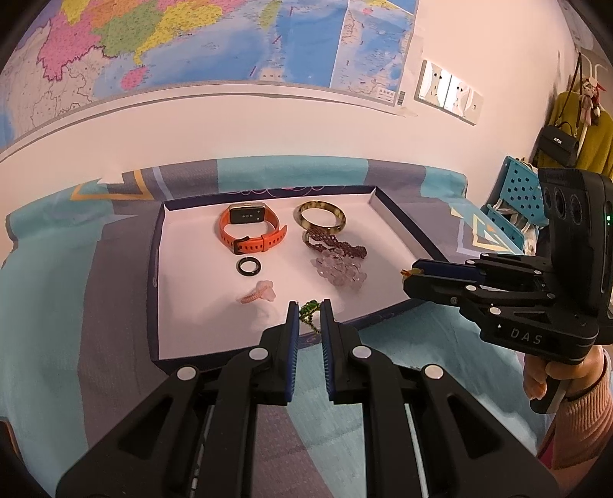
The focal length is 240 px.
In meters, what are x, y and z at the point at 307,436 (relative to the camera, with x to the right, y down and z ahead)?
(0.000, 0.129, 0.123)

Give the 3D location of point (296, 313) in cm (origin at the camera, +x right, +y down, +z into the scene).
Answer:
(-0.6, 3.2, 11.1)

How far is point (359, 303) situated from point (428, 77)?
0.426 metres

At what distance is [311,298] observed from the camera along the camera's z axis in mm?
210

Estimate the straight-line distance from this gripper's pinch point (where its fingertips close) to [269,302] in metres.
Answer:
0.077

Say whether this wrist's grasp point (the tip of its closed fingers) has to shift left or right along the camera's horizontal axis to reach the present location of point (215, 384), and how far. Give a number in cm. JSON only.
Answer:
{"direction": "left", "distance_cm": 3.2}

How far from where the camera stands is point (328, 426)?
131 mm

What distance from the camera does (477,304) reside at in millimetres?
110

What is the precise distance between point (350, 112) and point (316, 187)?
0.503 ft

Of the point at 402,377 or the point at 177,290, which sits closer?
the point at 402,377

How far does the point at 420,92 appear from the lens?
1.102ft

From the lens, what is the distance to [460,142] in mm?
462

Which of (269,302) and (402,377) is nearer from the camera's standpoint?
(402,377)

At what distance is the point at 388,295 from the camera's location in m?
0.228

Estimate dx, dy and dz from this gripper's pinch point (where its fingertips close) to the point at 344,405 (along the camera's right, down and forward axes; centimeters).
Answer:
(2.7, 8.2, 1.3)

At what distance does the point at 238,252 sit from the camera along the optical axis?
229 mm

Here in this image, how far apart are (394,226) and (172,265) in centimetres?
28.0

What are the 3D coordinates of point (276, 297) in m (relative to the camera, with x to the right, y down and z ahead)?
(-0.027, 0.044, 0.203)

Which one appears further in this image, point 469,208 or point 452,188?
point 452,188

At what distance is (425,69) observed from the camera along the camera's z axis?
0.301 metres

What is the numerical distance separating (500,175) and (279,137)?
2.776 ft

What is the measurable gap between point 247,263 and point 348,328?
0.494ft

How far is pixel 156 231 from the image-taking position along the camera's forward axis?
0.653ft

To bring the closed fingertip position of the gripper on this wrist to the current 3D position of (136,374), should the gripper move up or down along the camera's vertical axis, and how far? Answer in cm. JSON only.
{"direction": "down", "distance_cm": 6.2}

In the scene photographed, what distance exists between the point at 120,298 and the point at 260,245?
0.153 m

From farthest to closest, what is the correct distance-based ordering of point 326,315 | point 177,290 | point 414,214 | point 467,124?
point 467,124, point 414,214, point 177,290, point 326,315

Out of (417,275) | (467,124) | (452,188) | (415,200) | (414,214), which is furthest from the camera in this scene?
(452,188)
